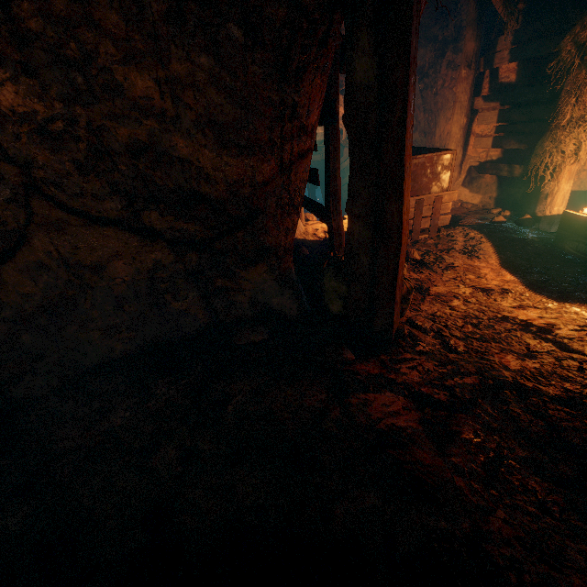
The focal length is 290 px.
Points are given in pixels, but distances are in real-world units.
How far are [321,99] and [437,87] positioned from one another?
728 cm

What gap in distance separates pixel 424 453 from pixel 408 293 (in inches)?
65.9

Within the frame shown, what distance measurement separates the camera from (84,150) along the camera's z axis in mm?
2391

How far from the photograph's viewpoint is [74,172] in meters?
2.47

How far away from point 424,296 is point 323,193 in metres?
15.6

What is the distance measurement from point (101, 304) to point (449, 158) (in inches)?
227

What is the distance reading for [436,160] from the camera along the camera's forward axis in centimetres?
514

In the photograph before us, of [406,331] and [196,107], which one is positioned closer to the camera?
[196,107]

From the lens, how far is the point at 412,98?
2.18m

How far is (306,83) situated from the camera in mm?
2582

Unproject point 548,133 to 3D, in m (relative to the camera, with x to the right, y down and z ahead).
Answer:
(4.38, -2.74, 5.03)

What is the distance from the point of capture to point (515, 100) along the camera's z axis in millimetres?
5789

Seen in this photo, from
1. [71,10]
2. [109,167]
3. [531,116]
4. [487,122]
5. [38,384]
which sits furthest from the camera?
[487,122]

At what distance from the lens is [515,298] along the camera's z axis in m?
3.78

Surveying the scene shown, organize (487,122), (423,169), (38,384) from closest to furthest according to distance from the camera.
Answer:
(38,384)
(423,169)
(487,122)

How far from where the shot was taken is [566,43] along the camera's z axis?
4402 millimetres

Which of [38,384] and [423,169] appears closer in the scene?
[38,384]

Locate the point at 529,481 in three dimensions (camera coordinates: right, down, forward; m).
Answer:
(1.54, 1.22, 1.92)

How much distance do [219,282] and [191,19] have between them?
7.72 feet

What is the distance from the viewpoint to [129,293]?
313cm

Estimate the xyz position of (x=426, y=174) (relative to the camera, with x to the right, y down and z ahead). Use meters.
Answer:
(2.36, -2.11, 5.22)

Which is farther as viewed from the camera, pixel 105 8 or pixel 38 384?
pixel 38 384

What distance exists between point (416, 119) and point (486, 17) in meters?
2.80
